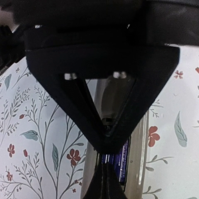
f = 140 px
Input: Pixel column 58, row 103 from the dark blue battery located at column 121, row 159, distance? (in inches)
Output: 2 in
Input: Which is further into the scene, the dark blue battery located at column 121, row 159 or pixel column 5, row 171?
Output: Pixel column 5, row 171
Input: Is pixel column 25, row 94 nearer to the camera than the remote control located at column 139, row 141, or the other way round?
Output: The remote control located at column 139, row 141
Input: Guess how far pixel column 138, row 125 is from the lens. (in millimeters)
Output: 103 mm
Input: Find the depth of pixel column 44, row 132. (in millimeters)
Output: 149 mm
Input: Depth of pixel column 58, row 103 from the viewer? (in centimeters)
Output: 7 cm
